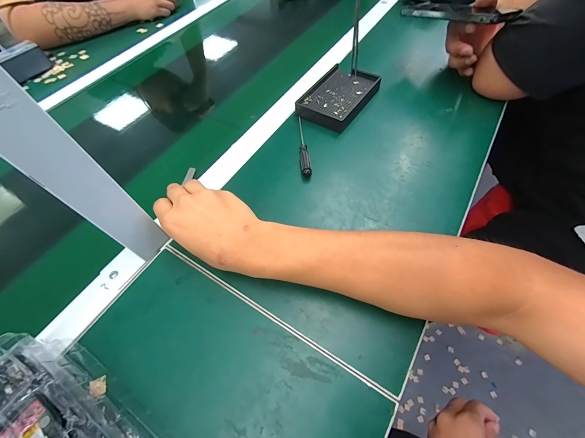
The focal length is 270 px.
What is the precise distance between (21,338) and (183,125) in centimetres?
98.4

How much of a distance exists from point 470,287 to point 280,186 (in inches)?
9.61

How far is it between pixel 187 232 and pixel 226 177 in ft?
0.444

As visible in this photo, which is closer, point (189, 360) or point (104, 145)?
point (189, 360)

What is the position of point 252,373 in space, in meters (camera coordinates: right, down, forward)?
(-0.039, 0.148, 0.254)

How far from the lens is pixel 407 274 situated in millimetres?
234

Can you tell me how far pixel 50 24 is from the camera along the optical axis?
0.638 meters

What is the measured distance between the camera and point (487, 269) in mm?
220

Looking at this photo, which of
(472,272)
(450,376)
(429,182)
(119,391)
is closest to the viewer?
(472,272)

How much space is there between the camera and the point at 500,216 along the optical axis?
565mm

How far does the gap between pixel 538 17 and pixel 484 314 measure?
1.268 feet

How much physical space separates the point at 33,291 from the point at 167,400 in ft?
3.407

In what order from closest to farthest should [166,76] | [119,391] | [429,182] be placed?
1. [119,391]
2. [429,182]
3. [166,76]

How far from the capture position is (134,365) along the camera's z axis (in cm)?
26.2

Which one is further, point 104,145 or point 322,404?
point 104,145

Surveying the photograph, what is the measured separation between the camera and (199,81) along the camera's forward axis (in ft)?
3.307

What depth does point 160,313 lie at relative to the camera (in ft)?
0.958

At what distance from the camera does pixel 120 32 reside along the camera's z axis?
27.51 inches

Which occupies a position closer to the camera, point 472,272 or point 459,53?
point 472,272

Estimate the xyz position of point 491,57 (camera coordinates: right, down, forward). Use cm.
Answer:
(29.7, -24.1, 39.6)

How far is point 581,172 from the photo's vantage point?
47.2 centimetres

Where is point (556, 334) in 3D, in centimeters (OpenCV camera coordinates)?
(19.1, 8.4, 19.2)

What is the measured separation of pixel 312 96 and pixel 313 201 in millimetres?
206
